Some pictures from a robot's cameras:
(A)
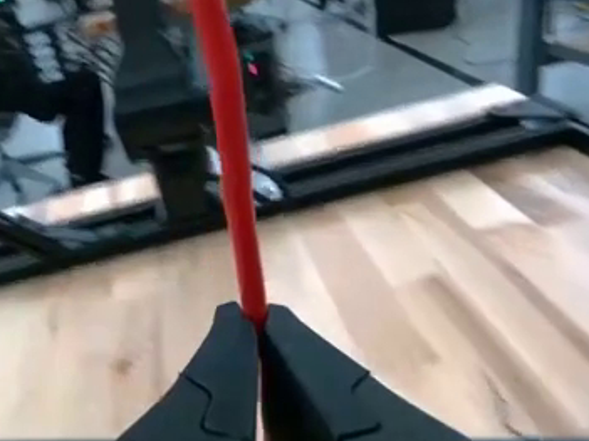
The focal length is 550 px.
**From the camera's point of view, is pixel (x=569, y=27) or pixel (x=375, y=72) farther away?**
pixel (x=375, y=72)

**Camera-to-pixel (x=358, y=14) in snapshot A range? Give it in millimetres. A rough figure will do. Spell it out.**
four thousand forty-seven millimetres

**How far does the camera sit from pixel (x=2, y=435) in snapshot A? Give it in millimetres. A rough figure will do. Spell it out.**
three hundred thirty-two millimetres

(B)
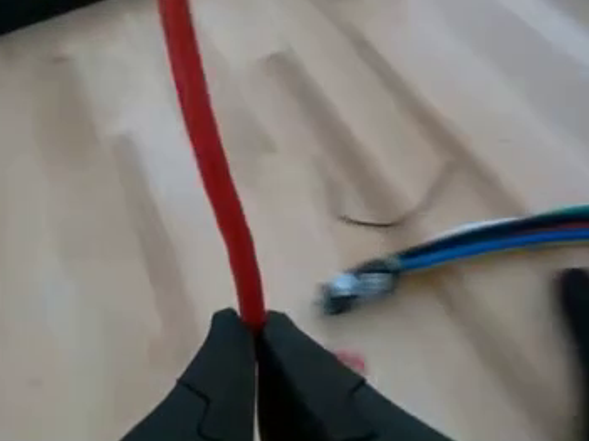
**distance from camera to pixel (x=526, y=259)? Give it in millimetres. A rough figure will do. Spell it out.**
two hundred fifty-eight millimetres

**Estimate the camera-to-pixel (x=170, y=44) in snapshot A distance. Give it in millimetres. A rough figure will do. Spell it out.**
four hundred thirty-eight millimetres

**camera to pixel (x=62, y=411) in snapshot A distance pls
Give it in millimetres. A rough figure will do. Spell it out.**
three hundred forty-six millimetres

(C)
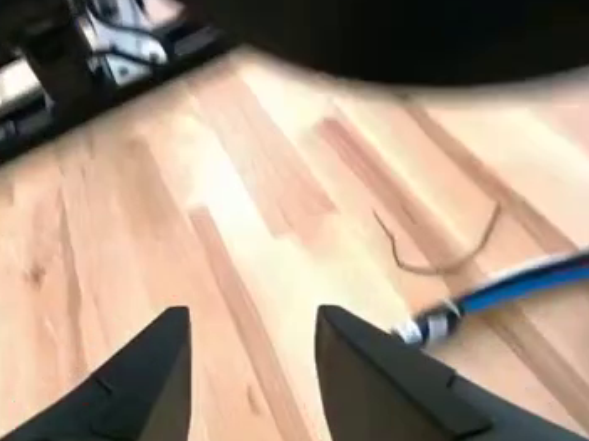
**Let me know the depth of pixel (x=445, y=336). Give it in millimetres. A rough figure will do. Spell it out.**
two hundred seventy millimetres

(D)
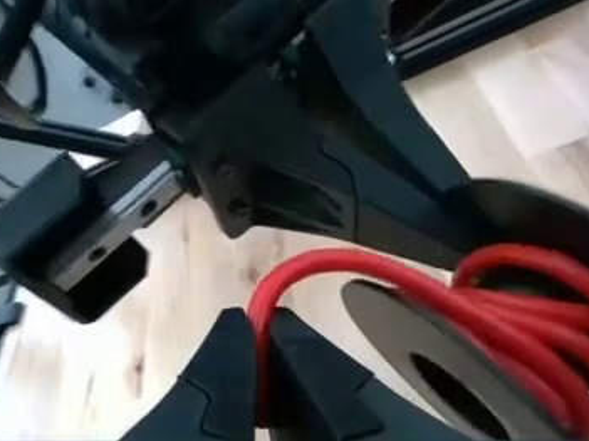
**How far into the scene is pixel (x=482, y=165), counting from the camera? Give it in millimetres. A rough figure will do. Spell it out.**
four hundred nine millimetres

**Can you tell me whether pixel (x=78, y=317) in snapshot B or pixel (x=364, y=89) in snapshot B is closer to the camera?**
pixel (x=78, y=317) in snapshot B

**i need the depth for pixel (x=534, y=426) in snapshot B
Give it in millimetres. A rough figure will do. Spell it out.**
two hundred thirteen millimetres

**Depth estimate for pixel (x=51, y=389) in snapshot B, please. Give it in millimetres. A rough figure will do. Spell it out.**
two hundred twenty-five millimetres

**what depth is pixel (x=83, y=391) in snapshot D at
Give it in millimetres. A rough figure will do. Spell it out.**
four hundred twenty-two millimetres

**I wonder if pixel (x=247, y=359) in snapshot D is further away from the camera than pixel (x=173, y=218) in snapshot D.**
no

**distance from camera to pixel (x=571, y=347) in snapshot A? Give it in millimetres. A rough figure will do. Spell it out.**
three hundred fifty-two millimetres

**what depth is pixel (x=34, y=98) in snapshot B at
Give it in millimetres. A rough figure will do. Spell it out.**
three hundred fifty-two millimetres

